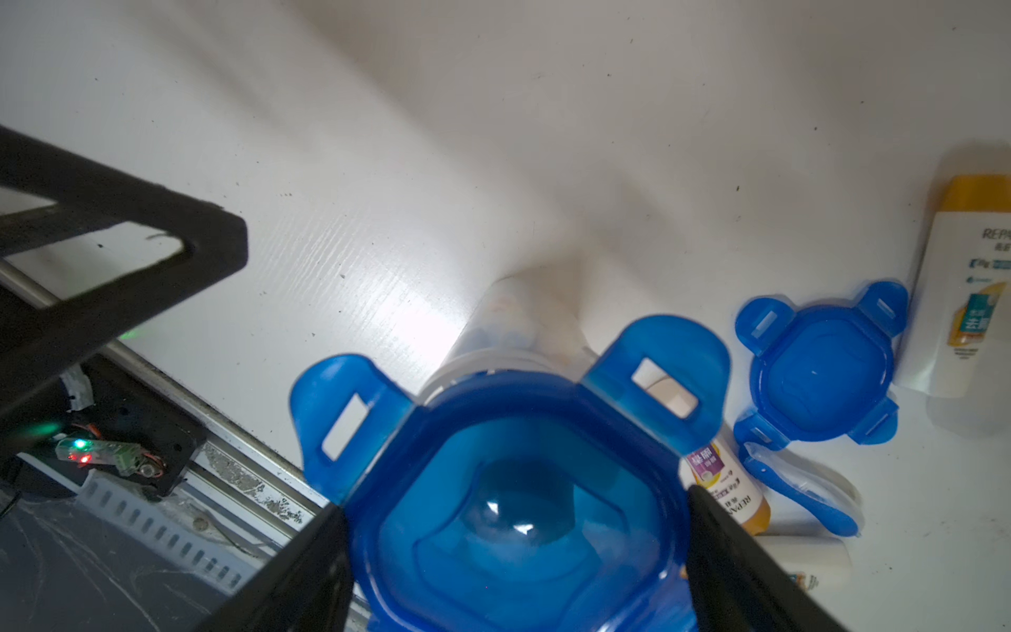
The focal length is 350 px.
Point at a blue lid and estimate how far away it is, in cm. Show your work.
Pixel: (823, 363)
Edges: (752, 364), (893, 366)
Size in pixels = √((893 − 752)² + (366 − 364)²) = 141 px
True size ≈ 9.1 cm
Depth = focal length × true size ÷ size in pixels = 350 × 9.1 ÷ 141 = 22.6 cm
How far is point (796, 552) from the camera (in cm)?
24.7
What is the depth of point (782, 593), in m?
0.06
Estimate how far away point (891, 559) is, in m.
0.28
